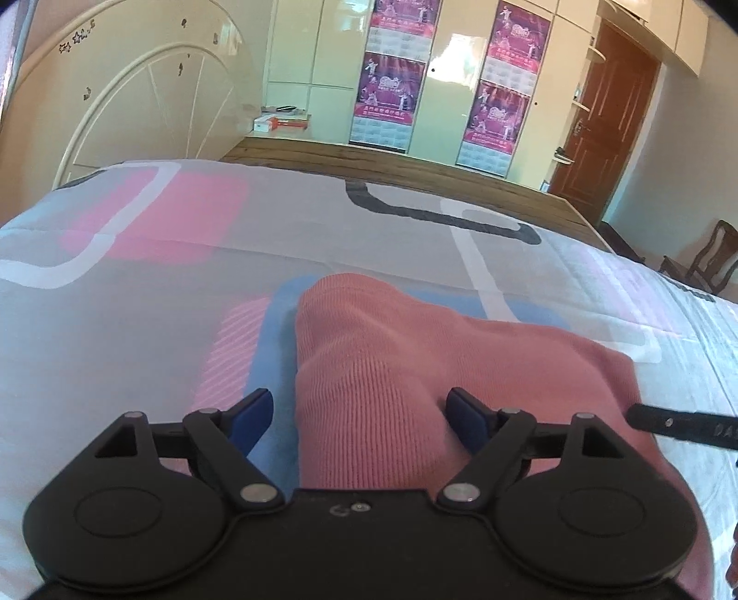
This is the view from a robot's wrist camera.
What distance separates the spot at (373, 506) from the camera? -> Approx. 57 mm.
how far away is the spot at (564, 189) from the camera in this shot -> Approx. 2679 mm.
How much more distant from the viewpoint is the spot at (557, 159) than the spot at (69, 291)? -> Approx. 2081 mm.
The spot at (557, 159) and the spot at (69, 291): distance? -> Approx. 3025 mm.
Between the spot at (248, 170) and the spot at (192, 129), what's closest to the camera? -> The spot at (248, 170).
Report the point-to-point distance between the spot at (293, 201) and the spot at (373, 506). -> Approx. 327 mm.
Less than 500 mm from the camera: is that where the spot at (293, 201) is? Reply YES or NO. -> YES.
